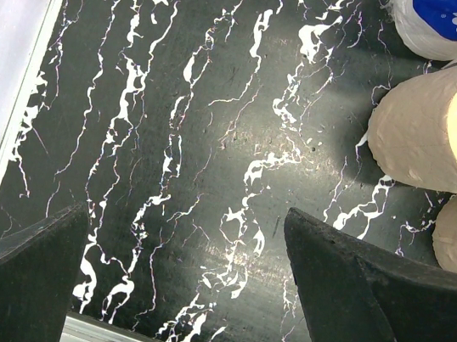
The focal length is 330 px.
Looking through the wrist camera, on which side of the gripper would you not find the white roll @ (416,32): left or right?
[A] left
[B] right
[A] left

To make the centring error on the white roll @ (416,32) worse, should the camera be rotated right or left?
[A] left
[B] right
[A] left

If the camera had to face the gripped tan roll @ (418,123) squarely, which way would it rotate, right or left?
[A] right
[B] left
[A] right

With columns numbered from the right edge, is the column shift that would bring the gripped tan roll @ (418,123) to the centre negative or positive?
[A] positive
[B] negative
[A] positive

